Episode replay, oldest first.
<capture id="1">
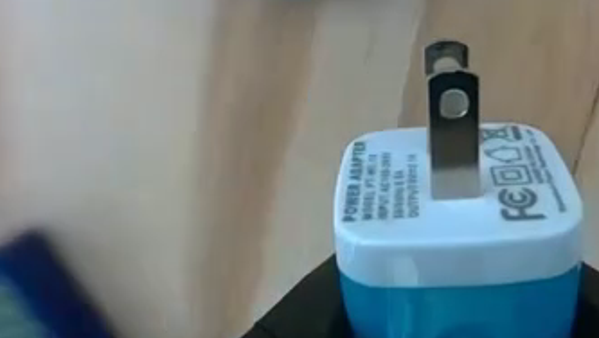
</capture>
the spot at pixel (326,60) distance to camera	0.127 m
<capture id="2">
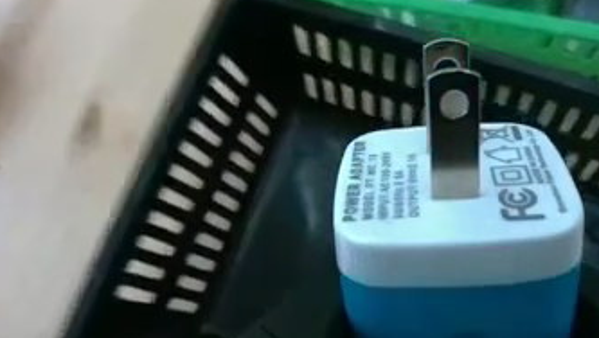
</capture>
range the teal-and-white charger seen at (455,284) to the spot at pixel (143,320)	0.114 m
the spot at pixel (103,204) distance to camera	0.217 m
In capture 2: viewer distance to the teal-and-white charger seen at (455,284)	0.067 m
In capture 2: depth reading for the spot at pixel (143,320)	0.161 m
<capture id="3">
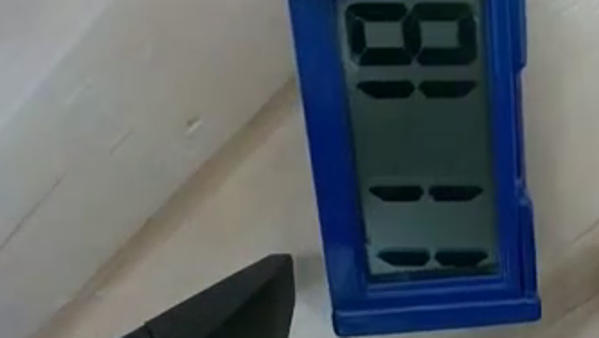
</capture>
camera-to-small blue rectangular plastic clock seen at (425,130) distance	0.086 m
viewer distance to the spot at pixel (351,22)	0.084 m
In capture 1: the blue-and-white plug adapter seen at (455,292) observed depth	0.068 m
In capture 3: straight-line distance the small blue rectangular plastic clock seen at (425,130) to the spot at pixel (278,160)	0.030 m
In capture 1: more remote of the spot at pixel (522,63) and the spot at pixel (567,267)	the spot at pixel (522,63)
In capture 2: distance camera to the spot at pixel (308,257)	0.195 m
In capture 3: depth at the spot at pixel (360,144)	0.089 m
